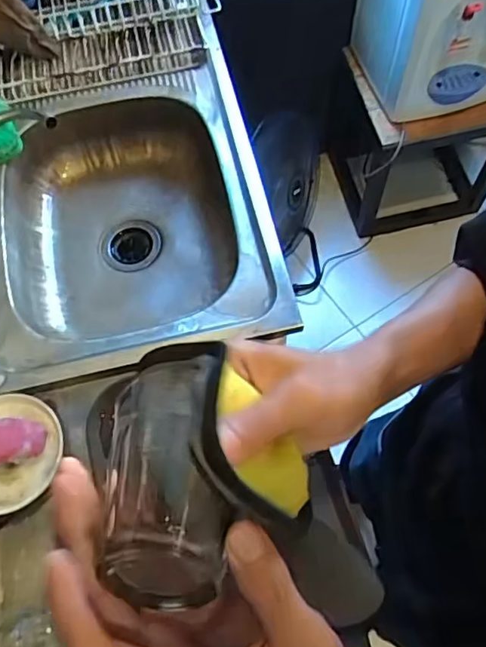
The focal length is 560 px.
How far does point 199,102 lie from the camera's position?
39.66 inches

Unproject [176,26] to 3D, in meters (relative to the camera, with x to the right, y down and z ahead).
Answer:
(-0.127, -0.572, 1.053)

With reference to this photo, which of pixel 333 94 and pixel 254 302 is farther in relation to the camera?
pixel 333 94

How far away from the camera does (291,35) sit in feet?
4.624

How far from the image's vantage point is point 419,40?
1127 millimetres

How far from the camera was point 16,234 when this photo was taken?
0.946m

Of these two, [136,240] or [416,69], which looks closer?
[136,240]

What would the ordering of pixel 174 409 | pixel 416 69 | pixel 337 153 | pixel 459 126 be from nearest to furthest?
pixel 174 409
pixel 416 69
pixel 459 126
pixel 337 153

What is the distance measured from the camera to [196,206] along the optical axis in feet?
3.568

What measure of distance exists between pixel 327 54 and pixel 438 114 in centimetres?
38.1

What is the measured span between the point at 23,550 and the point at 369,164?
151.6cm

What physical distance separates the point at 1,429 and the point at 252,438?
583 mm

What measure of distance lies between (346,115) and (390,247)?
44.2 cm

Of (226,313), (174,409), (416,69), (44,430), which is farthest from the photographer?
(416,69)

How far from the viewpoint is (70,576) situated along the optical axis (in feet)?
0.681

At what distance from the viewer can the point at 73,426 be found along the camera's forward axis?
78.3 centimetres

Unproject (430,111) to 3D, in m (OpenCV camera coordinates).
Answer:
(0.467, -0.528, 1.362)

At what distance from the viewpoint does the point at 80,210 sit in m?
1.062

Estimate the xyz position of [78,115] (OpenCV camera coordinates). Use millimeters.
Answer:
(-302, -381, 1008)

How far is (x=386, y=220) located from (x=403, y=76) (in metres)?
0.524

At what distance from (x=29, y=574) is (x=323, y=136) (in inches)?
58.90

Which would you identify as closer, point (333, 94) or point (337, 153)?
point (333, 94)

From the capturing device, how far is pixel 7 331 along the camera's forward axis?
32.56 inches
